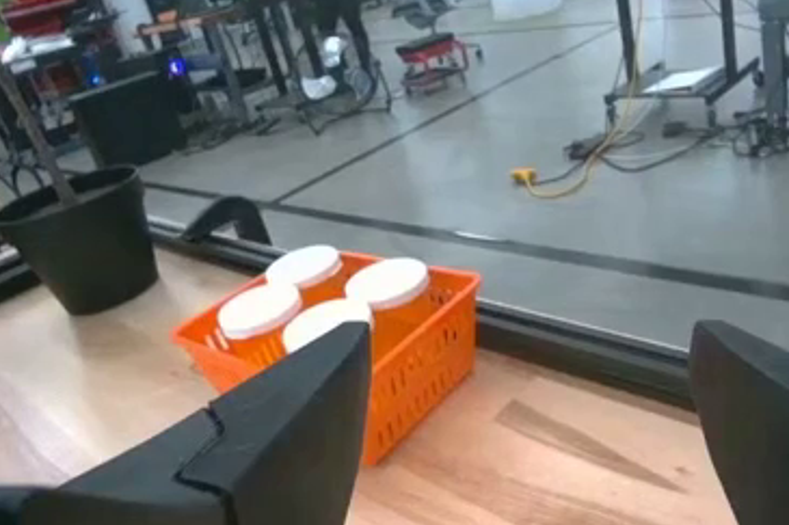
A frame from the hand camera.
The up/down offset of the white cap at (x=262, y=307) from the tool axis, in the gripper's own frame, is 119 millimetres down.
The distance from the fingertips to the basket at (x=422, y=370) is 253 millimetres.
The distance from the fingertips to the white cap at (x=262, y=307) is 299 millimetres.
